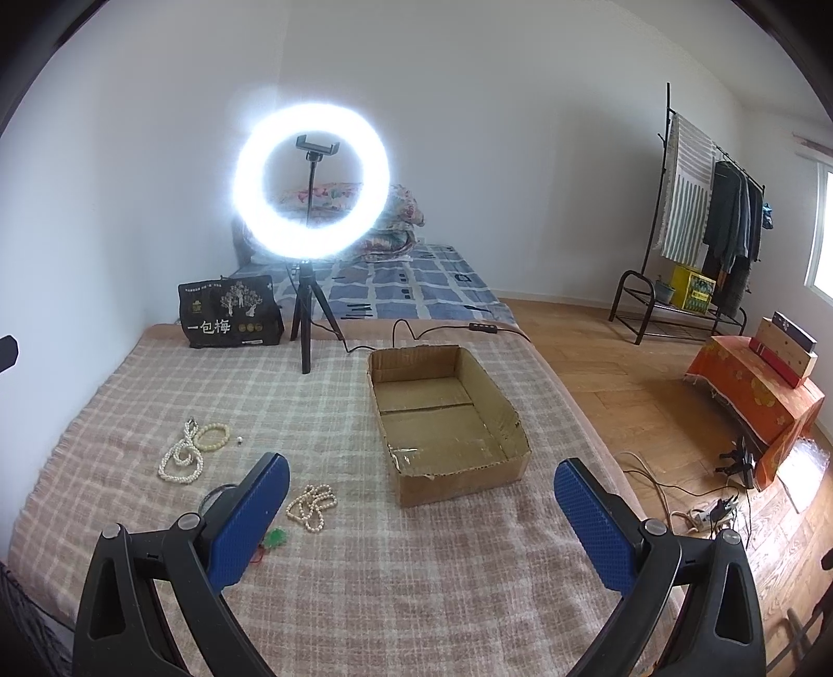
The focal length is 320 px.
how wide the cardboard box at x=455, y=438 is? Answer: 18.4cm
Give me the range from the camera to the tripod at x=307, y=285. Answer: 55.6cm
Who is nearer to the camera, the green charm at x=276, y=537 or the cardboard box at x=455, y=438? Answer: the green charm
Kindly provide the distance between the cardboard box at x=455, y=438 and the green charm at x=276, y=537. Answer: 27.5cm
